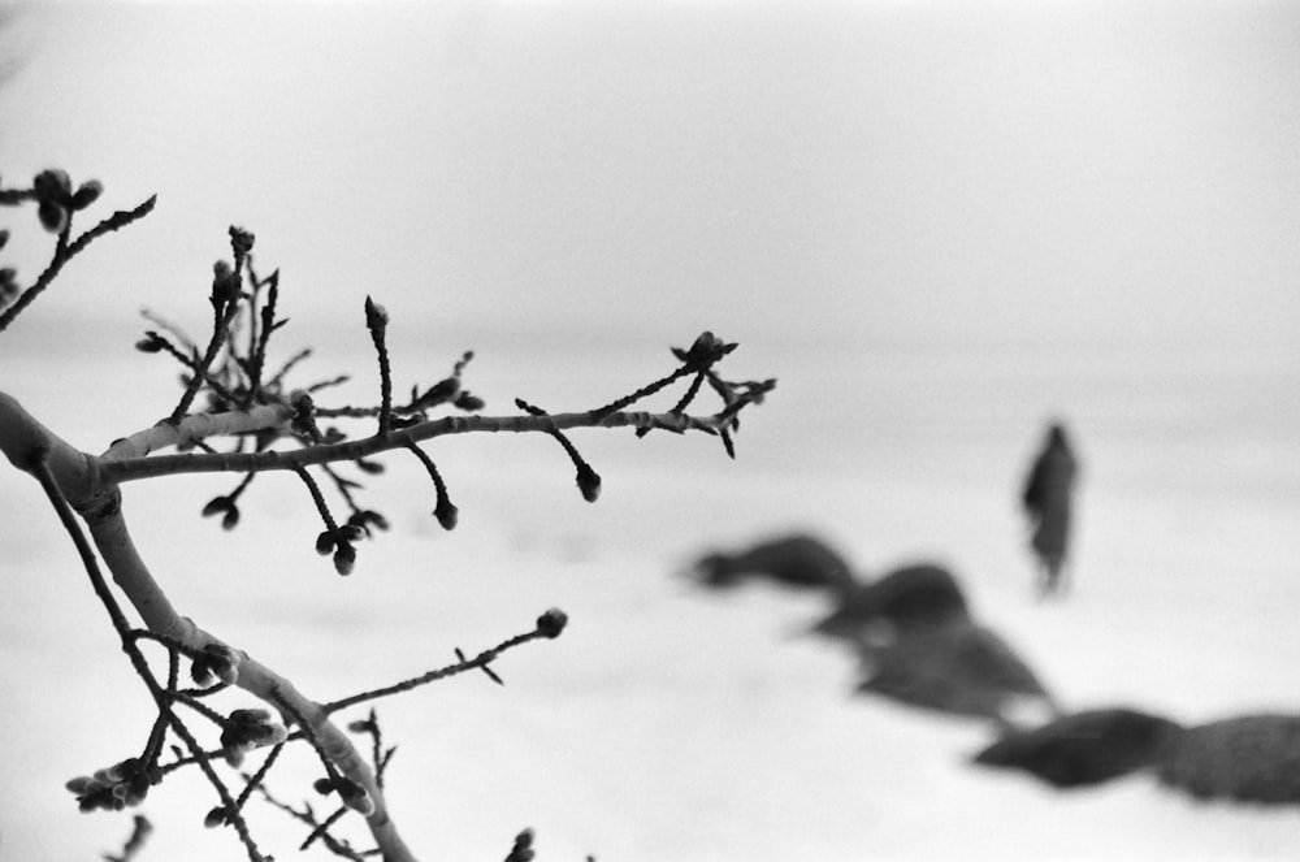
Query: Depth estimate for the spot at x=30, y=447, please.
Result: Approximately 80.4 cm.
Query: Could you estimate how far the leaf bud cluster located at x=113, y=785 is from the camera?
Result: Approximately 82.3 cm.
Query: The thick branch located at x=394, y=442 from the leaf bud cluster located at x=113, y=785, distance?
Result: Approximately 21.9 cm.
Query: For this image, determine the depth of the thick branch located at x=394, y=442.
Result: Approximately 84.4 cm.
